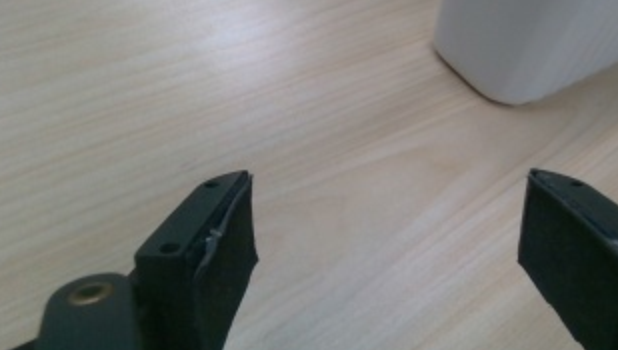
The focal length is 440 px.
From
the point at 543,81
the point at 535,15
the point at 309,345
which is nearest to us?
the point at 309,345

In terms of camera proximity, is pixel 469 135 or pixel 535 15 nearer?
pixel 535 15

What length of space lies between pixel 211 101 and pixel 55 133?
0.219 ft

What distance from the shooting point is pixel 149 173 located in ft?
0.607

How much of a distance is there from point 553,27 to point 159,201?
6.89 inches

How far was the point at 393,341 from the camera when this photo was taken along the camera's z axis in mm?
147

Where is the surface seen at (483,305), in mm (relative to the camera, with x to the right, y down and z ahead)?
(64, 48, 154)

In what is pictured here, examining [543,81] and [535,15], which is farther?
[543,81]

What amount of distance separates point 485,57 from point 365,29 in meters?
0.074

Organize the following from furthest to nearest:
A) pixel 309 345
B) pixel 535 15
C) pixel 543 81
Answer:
pixel 543 81, pixel 535 15, pixel 309 345

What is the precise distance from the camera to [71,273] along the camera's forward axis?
16.0 cm

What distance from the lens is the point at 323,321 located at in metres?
0.151

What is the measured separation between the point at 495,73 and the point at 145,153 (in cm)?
16.3

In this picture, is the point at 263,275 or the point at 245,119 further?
the point at 245,119

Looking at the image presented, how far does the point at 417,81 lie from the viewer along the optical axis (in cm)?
22.1

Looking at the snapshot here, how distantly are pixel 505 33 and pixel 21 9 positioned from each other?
25.0 centimetres

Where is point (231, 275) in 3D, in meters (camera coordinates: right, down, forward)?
(-0.015, 0.020, 0.088)

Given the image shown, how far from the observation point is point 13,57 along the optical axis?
8.80 inches

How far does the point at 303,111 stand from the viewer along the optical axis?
20.7 centimetres

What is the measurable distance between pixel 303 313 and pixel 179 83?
5.01 inches

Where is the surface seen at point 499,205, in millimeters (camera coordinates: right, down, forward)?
(81, 13, 179)

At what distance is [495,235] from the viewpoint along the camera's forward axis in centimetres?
17.0

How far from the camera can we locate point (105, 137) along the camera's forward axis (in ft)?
0.642
